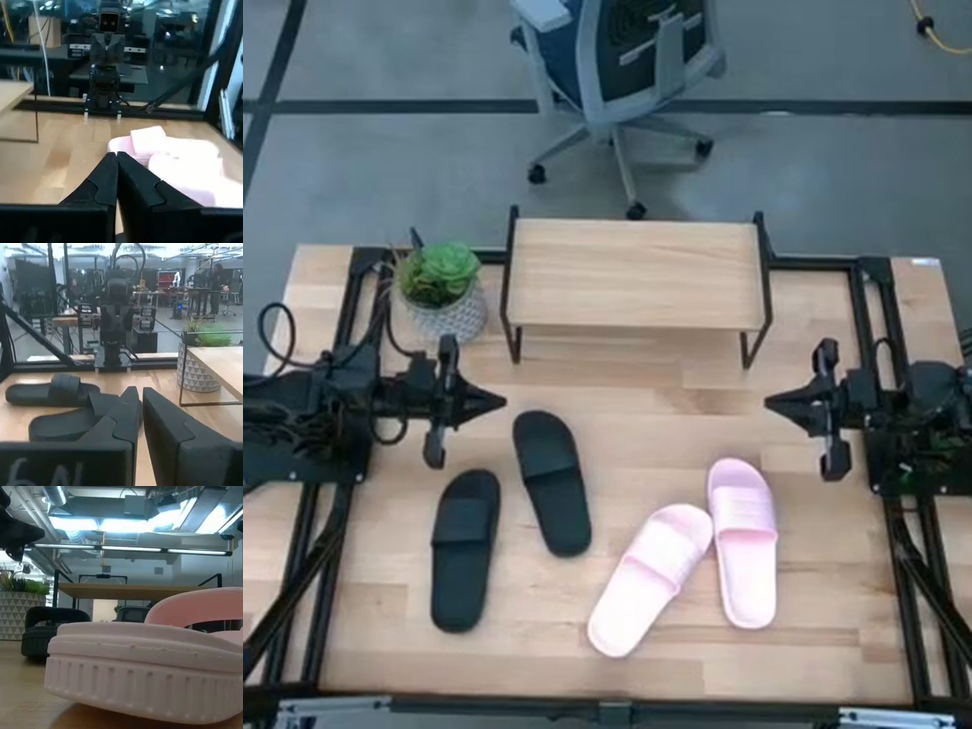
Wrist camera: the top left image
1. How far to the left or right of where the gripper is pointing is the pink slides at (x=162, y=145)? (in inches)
Right 5.1 inches
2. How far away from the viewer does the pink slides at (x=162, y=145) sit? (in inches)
18.5 inches
